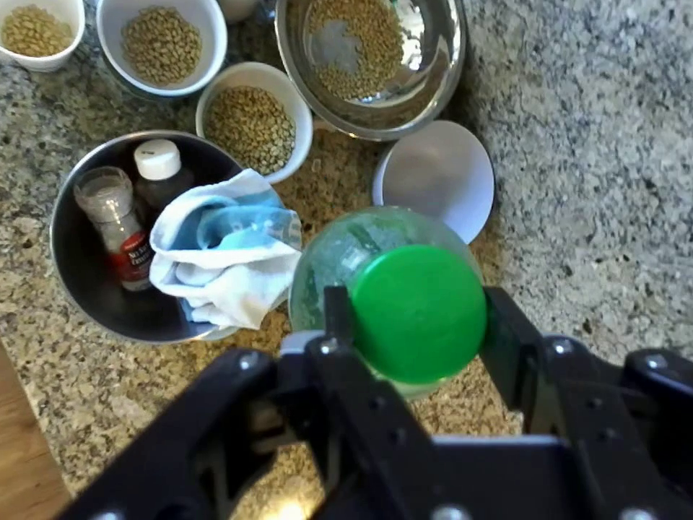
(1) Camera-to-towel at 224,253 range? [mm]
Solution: 463 millimeters
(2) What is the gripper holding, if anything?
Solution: A clear container with a green lid
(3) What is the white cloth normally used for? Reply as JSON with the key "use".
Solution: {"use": "wiping or drying things"}
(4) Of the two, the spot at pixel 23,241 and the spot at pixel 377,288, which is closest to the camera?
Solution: the spot at pixel 377,288
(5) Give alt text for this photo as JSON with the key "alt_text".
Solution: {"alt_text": "A black robot gripper above a granite counter, with bowls around it and a metal bowl of assorted items to the left."}
